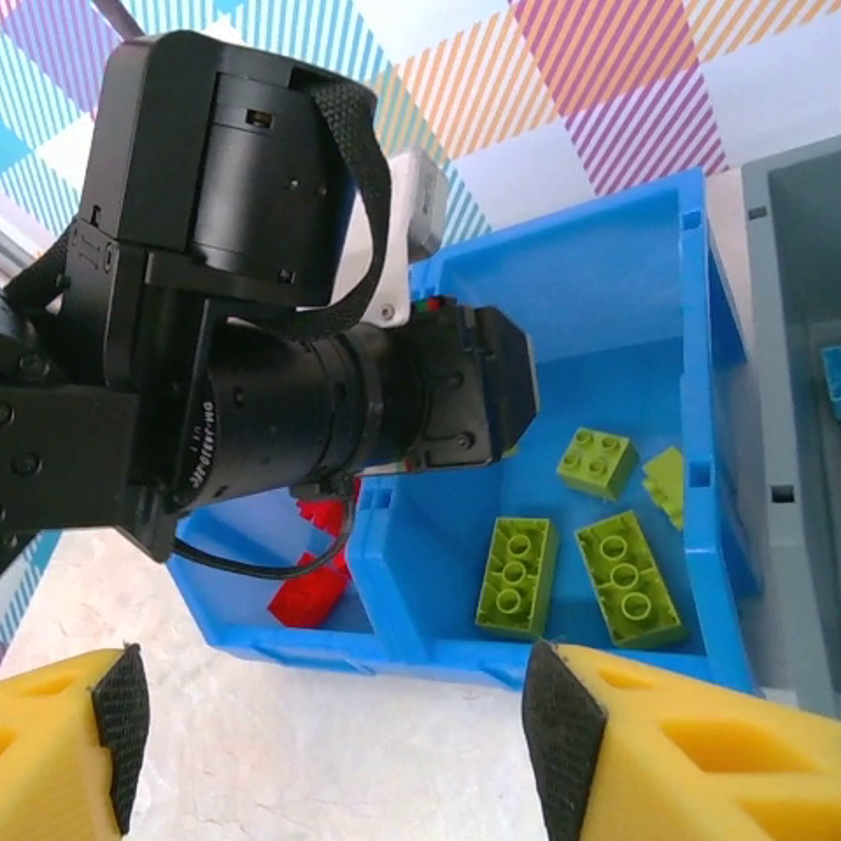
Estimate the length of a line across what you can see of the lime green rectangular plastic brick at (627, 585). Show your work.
True size ≈ 3.1 cm
Endpoints: (599, 597), (659, 573)
Apparent size = √((659 - 599)² + (597 - 573)²) = 65 px
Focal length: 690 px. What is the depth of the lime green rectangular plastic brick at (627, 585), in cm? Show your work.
Depth = focal length · true size / apparent size = 690 · 3.1 / 65 = 32.9 cm
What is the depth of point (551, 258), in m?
0.390
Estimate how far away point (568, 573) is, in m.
0.380
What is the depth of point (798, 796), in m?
0.056
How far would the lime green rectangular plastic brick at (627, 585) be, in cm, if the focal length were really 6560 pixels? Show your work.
Depth = focal length · true size / apparent size = 6560 · 3.1 / 65 = 312.9 cm
